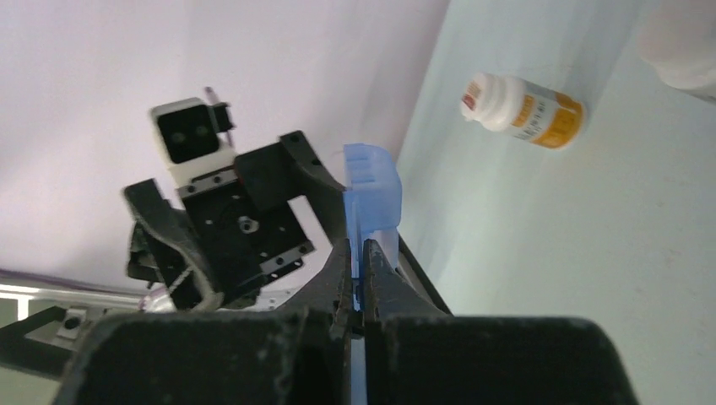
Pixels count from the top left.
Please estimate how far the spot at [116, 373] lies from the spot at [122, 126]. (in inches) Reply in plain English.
The 3D distance between the spot at [116, 373] and the spot at [122, 126] comes to 31.2 inches.
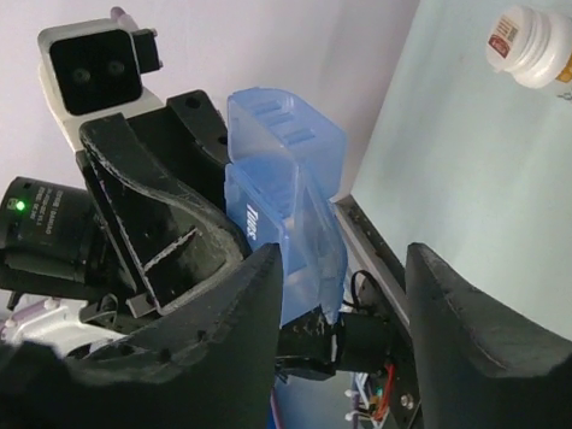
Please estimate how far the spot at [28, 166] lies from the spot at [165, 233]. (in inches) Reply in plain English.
The 3D distance between the spot at [28, 166] and the spot at [165, 233] comes to 23.2 inches.
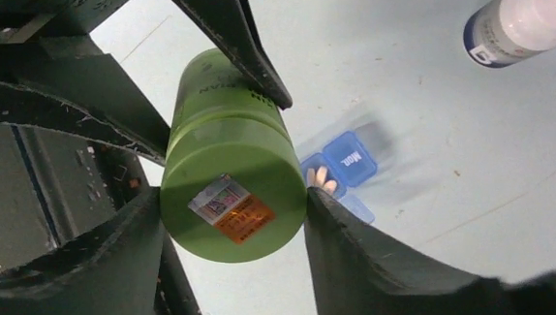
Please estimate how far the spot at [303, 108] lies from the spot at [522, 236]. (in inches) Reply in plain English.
The 3D distance between the spot at [303, 108] and the spot at [522, 236] comes to 7.9 inches.
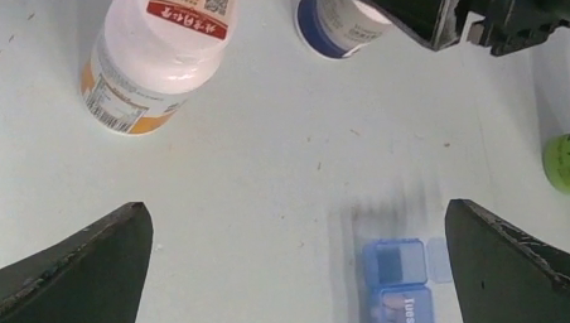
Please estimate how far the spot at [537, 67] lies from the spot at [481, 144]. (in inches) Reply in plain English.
The 3D distance between the spot at [537, 67] and the spot at [481, 144] comes to 4.4 inches.
